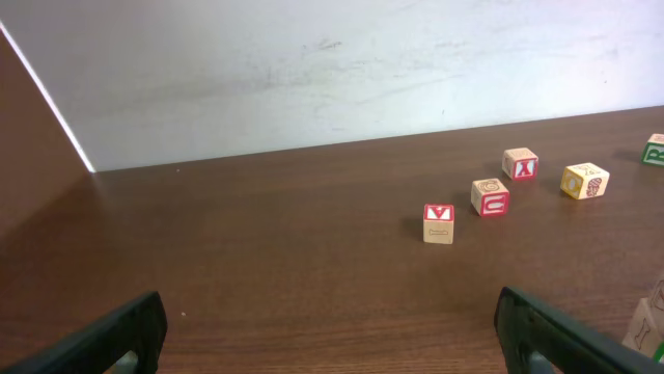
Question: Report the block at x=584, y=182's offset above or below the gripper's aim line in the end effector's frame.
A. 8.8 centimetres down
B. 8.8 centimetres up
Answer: A

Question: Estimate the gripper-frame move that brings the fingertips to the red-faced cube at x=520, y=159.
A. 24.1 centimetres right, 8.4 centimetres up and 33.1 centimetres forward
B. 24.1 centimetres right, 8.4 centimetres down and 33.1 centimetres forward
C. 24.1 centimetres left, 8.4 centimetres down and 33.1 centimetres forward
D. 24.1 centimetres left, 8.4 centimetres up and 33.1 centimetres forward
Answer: B

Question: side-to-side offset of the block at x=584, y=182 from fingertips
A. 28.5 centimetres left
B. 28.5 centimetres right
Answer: B

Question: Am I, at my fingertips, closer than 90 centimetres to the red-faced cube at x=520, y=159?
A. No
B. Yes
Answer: B

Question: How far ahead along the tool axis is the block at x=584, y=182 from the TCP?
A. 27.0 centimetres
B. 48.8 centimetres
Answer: A

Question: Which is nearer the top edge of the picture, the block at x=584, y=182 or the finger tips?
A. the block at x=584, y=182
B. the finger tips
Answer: A

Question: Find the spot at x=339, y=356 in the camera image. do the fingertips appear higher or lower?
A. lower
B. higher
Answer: B

